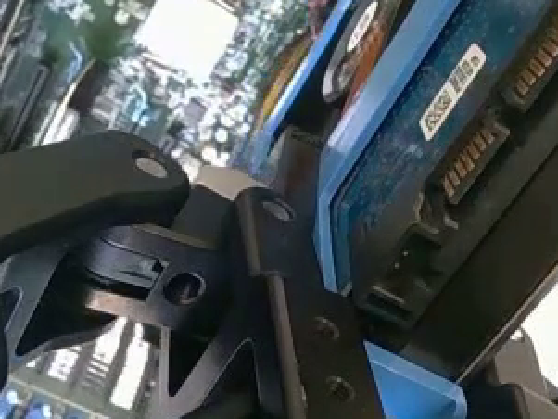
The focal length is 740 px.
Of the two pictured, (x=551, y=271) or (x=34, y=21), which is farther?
(x=34, y=21)

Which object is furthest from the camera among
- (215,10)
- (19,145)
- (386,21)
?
(19,145)

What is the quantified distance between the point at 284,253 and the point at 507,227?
32mm

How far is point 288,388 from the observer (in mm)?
80

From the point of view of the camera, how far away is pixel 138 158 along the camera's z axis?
0.11 m

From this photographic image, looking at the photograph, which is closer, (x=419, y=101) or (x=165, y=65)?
(x=419, y=101)

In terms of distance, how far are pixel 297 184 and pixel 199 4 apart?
0.31 meters

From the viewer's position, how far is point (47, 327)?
104 mm

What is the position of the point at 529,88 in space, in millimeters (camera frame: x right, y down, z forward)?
(34, -16, 97)

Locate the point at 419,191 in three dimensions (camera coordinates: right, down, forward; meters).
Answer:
(0.021, -0.003, 0.106)

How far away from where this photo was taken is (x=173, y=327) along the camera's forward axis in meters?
0.11

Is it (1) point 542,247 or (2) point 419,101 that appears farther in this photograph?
(2) point 419,101

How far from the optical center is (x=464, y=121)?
4.08 inches

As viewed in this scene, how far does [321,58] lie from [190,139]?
289mm

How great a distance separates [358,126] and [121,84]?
0.34m

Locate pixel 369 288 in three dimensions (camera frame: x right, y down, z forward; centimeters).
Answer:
(1.3, 1.2, 10.7)

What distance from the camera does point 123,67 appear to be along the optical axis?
447mm

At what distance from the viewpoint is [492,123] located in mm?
100

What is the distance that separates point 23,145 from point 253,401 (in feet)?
1.38

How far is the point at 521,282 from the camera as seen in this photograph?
0.10 meters

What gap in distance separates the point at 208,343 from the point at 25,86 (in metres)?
0.38

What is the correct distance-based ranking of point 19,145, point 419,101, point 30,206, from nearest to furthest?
point 30,206
point 419,101
point 19,145

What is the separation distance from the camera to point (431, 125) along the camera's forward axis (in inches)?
4.45
